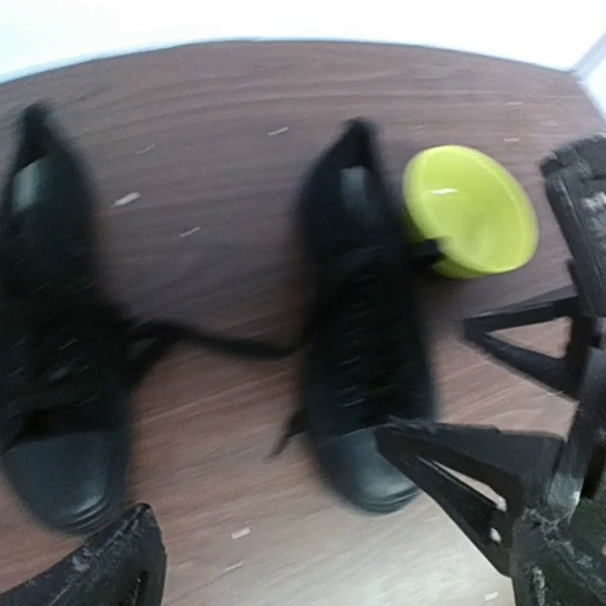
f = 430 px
To aim at the green bowl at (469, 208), must I shift up or down in what my camera sees? -> Up.
How much left-right adjustment before the fingers are lined up with the green bowl? Give it in cm. -> Right 11.3 cm.
Along the gripper's forward direction, how far do the fingertips have left to the green bowl? Give it in cm. -> 29.5 cm.
